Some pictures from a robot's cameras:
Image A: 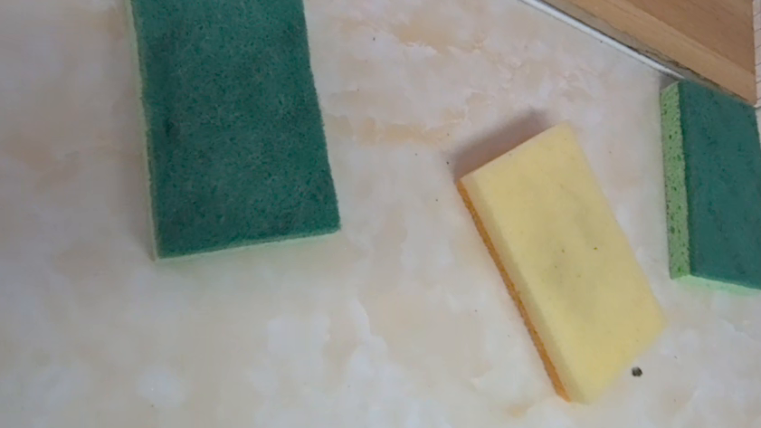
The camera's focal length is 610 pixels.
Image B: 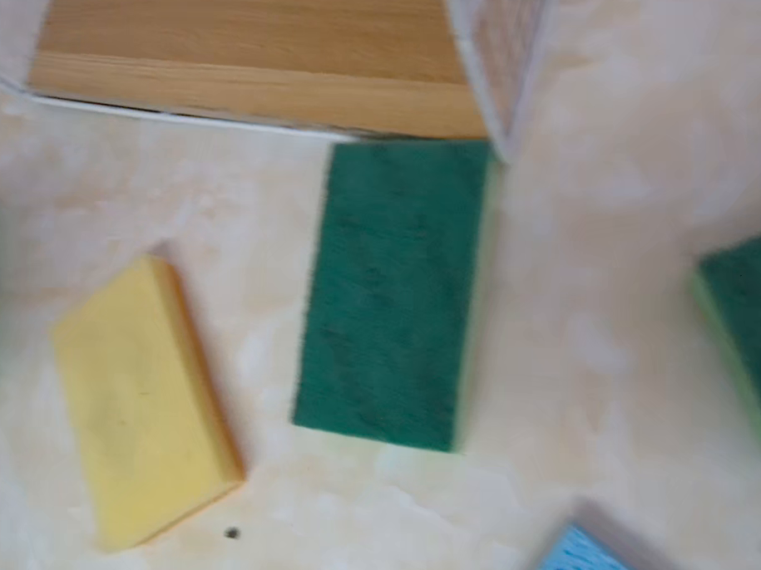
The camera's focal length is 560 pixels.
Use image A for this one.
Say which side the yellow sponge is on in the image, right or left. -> right
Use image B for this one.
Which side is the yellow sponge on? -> left
